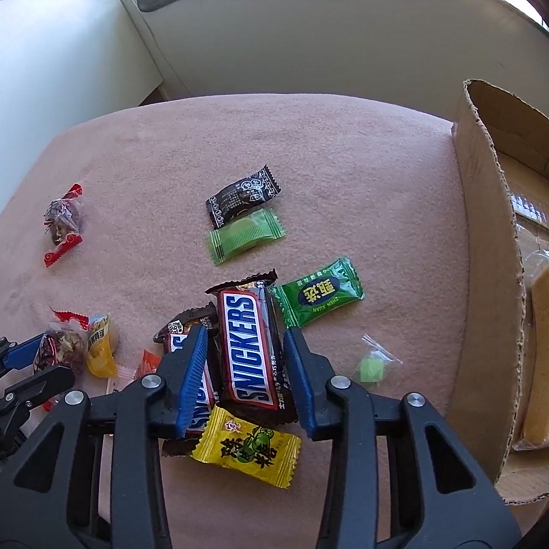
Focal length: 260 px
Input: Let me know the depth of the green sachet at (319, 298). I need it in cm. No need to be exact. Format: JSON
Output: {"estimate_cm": 13}
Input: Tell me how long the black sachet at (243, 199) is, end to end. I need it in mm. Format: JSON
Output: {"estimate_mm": 51}
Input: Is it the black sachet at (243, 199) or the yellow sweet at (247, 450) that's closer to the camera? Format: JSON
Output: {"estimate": "yellow sweet"}
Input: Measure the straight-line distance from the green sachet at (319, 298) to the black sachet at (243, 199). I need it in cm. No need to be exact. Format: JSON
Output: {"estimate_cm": 8}
